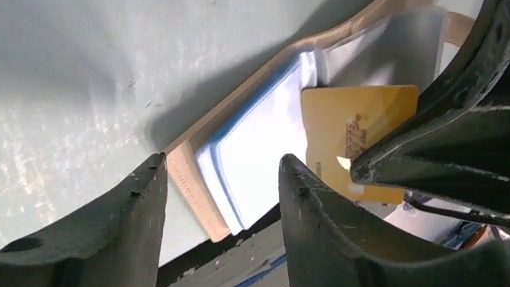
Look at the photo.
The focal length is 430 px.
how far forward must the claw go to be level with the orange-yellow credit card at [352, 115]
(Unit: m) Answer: Something like 0.055 meters.
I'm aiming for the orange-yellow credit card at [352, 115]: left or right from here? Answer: Going by the photo, right.
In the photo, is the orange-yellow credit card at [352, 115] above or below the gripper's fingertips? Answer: In the photo, the orange-yellow credit card at [352, 115] is above the gripper's fingertips.
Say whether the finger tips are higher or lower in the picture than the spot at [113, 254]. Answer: In the picture, the finger tips appear higher than the spot at [113, 254].
